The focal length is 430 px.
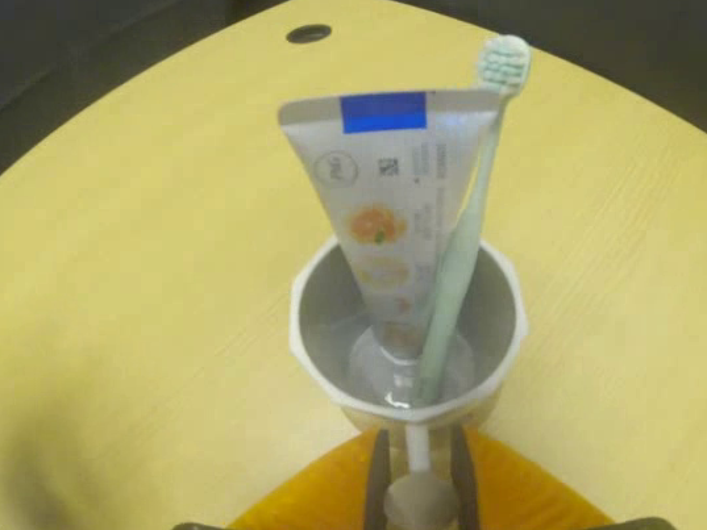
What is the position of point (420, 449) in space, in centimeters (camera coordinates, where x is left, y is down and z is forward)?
(-2.0, 6.7, 12.2)

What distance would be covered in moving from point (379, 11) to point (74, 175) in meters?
0.432

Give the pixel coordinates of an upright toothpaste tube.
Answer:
(382, 190)

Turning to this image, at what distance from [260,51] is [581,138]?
0.376 m

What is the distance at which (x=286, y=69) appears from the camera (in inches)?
15.96

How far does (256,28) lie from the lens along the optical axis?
482 mm

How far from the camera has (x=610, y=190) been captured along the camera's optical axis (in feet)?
0.885

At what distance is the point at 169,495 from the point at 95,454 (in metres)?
0.070

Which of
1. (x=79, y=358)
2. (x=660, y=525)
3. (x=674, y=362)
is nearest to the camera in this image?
(x=660, y=525)

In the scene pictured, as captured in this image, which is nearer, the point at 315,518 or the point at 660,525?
the point at 660,525

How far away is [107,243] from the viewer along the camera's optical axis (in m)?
0.317

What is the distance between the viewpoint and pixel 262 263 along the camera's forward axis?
28.0cm

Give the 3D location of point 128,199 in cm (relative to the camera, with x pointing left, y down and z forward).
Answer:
(20.5, -6.4, 33.8)

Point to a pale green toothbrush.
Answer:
[473, 213]

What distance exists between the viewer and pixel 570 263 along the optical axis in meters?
0.245

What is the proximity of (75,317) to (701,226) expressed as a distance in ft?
1.629

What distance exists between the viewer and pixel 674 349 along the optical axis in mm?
200

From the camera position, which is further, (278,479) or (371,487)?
(278,479)

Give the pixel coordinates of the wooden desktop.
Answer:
(99, 293)

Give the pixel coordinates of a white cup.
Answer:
(312, 347)

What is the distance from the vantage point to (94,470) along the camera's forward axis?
0.221 meters
